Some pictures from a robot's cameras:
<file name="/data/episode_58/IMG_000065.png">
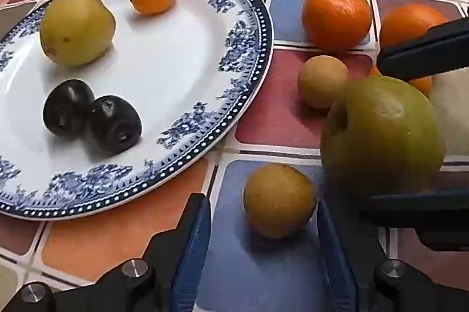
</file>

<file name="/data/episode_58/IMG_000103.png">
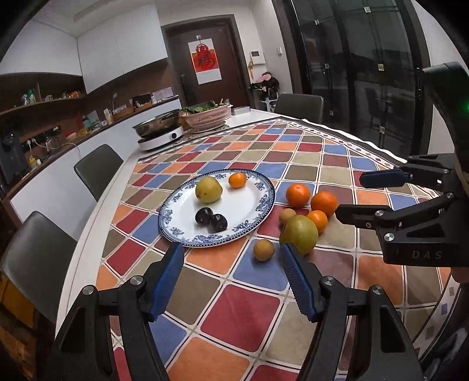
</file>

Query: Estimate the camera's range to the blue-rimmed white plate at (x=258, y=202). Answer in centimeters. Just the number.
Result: 30.2
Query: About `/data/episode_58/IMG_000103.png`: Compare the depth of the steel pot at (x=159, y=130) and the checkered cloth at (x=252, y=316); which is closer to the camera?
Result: checkered cloth
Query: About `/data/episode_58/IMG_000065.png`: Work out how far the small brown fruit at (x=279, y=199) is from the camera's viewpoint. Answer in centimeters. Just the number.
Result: 11.9
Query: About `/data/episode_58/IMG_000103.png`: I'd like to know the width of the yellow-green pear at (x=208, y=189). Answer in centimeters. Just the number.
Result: 4.9
